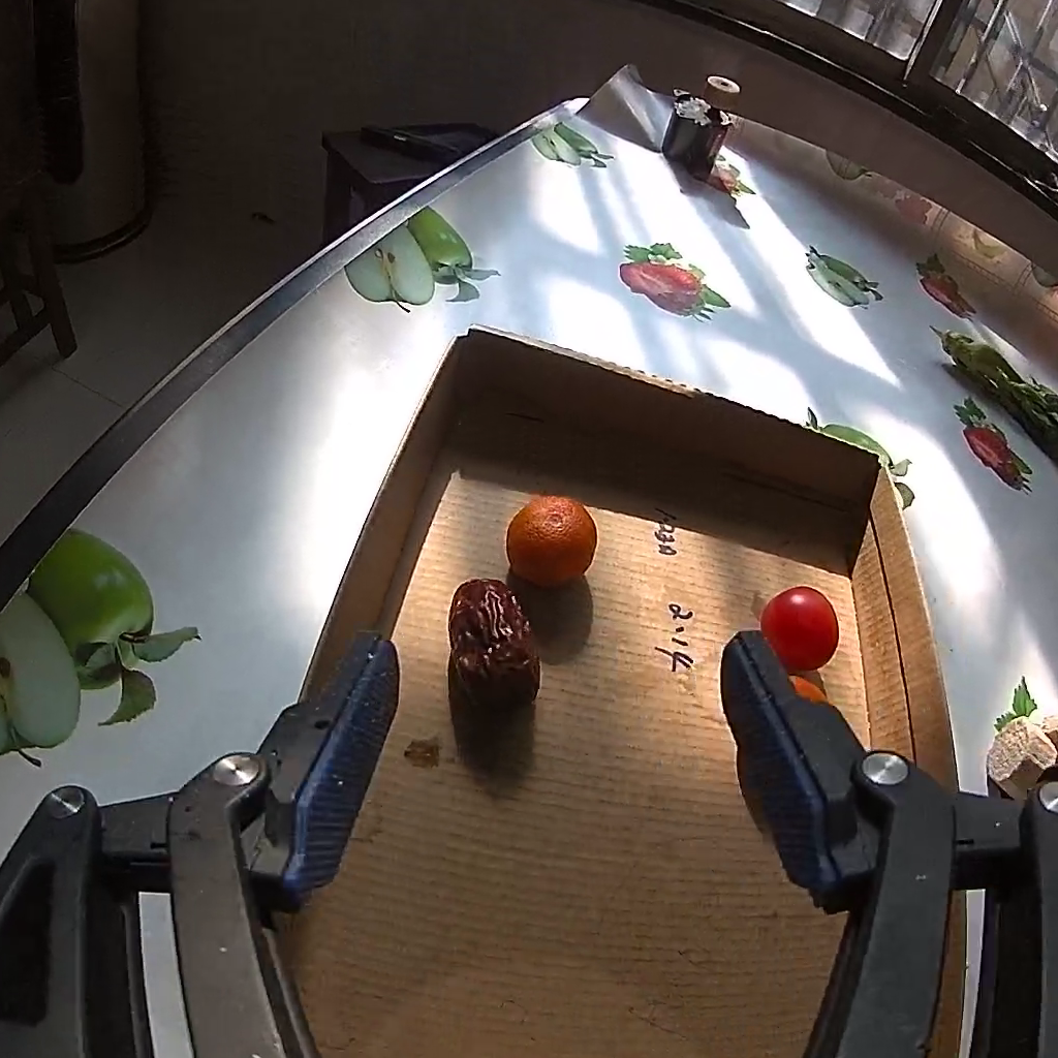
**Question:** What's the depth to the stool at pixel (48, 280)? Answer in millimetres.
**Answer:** 1006 millimetres from the camera.

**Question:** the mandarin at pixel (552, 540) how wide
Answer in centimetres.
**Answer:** Around 3.1 centimetres, I'd say.

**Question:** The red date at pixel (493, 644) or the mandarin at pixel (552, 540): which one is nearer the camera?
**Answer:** The red date is in front.

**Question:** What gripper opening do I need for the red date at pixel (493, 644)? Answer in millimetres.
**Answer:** Best guess: 25 millimetres.

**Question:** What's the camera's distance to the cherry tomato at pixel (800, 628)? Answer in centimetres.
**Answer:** Its depth is about 20.8 centimetres.

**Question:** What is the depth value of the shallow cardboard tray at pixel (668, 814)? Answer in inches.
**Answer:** That's 7.0 inches.

